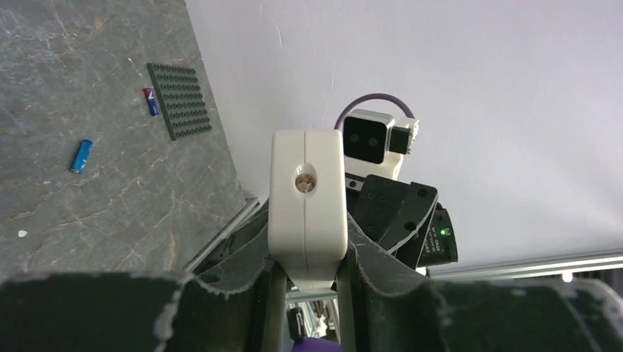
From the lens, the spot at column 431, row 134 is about 72.2 cm away.
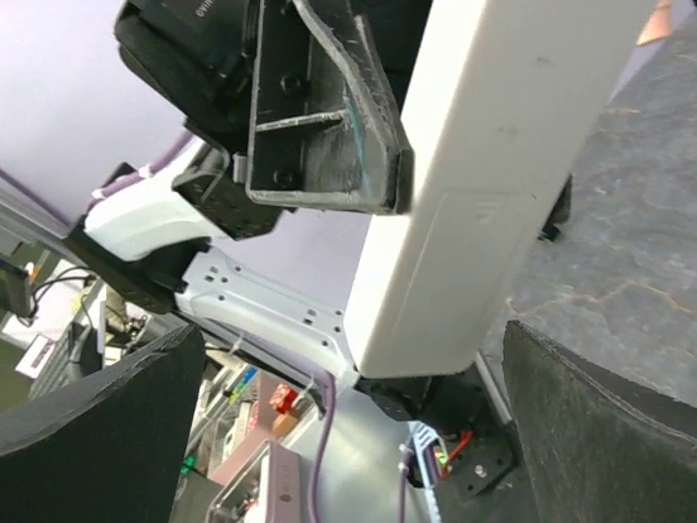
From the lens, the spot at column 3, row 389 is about 454.9 cm away.
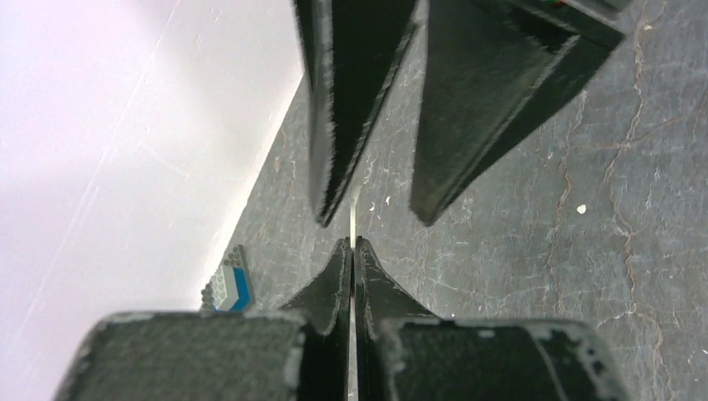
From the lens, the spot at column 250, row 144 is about 69.6 cm away.
